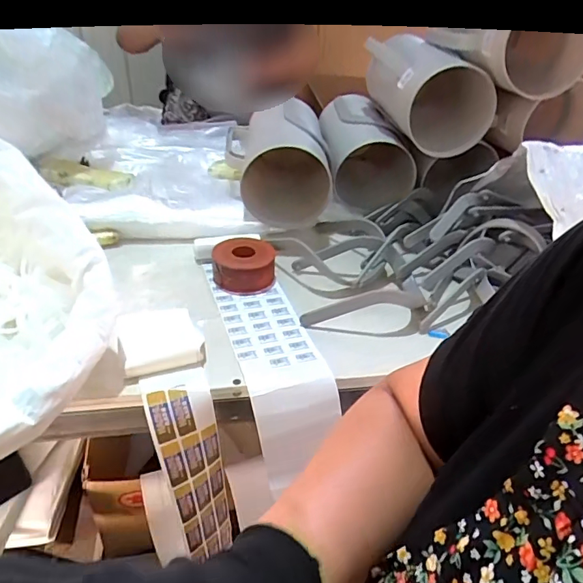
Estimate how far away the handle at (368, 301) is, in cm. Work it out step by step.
Opposite edges: (300, 317), (422, 296)
Actual size ≈ 17.8 cm
Apparent size = sqrt((422 - 300)^2 + (317 - 296)^2) = 124 px
Focal length ≈ 470 px
Depth = focal length * actual size / apparent size = 470 * 17.8 / 124 = 67.5 cm
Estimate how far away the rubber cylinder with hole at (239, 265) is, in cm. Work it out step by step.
Opposite edges: (212, 265), (275, 265)
Actual size ≈ 10.3 cm
Apparent size = 275 - 212 = 63 px
Depth = focal length * actual size / apparent size = 470 * 10.3 / 63 = 76.8 cm
